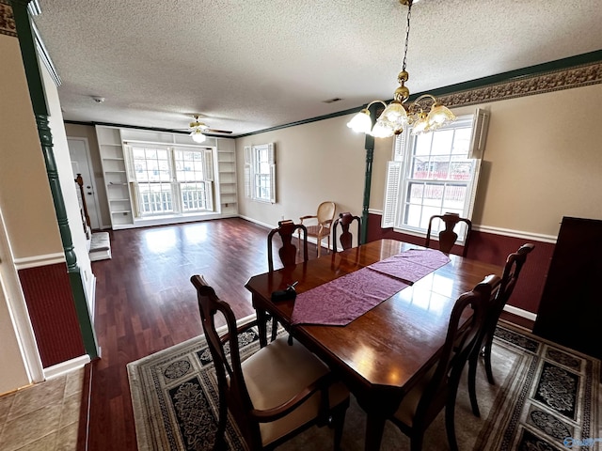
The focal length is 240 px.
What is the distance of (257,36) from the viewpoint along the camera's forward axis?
5.83 ft

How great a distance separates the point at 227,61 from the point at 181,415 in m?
2.71

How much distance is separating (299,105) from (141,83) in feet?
6.46

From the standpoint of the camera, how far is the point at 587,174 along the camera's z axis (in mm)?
2029

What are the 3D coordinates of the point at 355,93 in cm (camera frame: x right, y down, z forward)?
(67, -164, 302)

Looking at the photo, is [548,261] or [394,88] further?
[394,88]

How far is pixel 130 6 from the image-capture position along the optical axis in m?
1.47

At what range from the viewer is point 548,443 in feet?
4.33

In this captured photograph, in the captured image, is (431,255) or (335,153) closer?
(431,255)

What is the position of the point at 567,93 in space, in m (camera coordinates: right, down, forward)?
(2.24, -1.11, 2.05)

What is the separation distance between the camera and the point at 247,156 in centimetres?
634

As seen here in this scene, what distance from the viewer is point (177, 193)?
21.4ft

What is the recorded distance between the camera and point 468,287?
1.52 metres

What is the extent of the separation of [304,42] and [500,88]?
2000mm

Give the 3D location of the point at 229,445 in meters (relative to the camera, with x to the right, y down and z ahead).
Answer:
(-0.38, 1.19, 1.31)

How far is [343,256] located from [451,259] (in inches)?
34.3

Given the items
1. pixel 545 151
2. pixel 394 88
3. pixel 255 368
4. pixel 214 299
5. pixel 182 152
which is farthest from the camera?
pixel 182 152

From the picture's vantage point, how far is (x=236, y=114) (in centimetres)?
414

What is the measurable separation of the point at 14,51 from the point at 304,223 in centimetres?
413

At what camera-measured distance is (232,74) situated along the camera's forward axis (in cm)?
248

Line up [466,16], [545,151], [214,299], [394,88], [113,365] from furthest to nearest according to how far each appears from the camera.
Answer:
[394,88]
[545,151]
[113,365]
[466,16]
[214,299]

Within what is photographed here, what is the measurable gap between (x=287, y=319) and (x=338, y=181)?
10.8ft

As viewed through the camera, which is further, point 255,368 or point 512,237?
point 512,237
